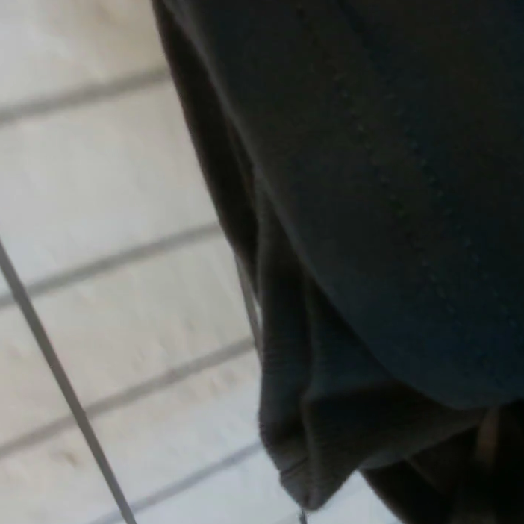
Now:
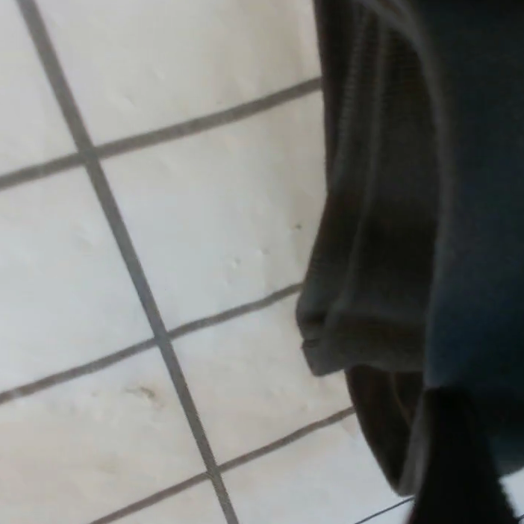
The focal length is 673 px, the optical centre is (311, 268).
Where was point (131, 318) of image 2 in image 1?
[53, 402]
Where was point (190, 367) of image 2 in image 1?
[103, 434]
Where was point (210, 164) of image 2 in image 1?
[113, 284]
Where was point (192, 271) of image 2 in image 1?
[102, 362]
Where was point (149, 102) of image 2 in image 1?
[63, 245]
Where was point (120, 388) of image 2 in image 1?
[46, 456]
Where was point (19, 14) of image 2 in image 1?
out of view
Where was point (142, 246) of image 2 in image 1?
[61, 348]
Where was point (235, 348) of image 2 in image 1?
[141, 417]
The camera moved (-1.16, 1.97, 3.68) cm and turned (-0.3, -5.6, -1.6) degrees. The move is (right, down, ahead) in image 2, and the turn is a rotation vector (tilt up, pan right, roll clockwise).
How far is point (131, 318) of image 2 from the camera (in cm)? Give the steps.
Same point in image 1: (53, 402)
Lens distortion: small
Corrected for the turn = (53, 402) rotated by (0.3, 5.6, 1.6) degrees = (123, 388)
Shift in y = 388 - 318 = 70 px
Pixels from centre = 388 - 268 = 120 px
Depth = (focal length * move down - pixels from centre * move ahead) / shift = (673 * 1.97 - 120 * 3.68) / 70 = (1325.81 - 441.6) / 70 = 884.21 / 70 = 12.6 cm
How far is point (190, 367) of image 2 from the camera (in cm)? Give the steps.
Same point in image 1: (103, 434)
Lens distortion: small
Corrected for the turn = (103, 434) rotated by (0.3, 5.6, 1.6) degrees = (169, 421)
Shift in y = 421 - 367 = 54 px
Pixels from centre = 421 - 268 = 153 px
Depth = (focal length * move down - pixels from centre * move ahead) / shift = (673 * 1.97 - 153 * 3.68) / 54 = (1325.81 - 563.04) / 54 = 762.77 / 54 = 14.1 cm
